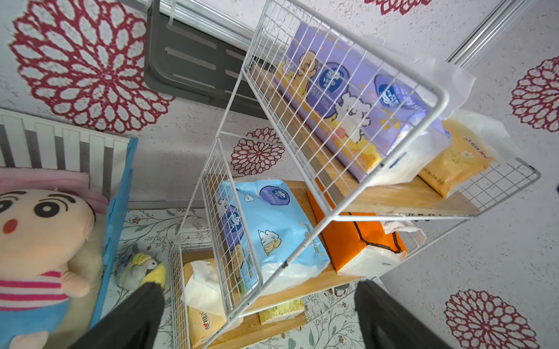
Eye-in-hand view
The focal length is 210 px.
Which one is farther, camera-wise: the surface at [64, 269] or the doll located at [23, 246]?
surface at [64, 269]
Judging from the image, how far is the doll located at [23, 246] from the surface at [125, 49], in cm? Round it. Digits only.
28
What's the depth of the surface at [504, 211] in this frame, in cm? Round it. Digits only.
61
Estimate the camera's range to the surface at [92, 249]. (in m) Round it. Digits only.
0.31
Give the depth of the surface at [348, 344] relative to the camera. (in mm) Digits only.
554
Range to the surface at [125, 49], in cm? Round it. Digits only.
31
